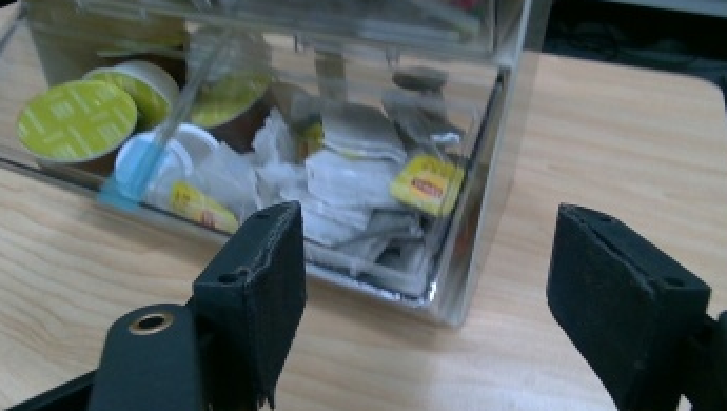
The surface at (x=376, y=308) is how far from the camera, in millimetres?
Approximately 243 millimetres.
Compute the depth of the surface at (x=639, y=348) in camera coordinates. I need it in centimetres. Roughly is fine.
Approximately 7 centimetres.
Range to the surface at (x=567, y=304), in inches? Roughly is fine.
It's roughly 4 inches from the lens.
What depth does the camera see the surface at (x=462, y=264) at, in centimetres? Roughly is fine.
That's 21 centimetres.
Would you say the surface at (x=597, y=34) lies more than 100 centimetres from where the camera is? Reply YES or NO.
YES
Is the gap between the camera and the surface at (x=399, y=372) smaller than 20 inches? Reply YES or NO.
YES
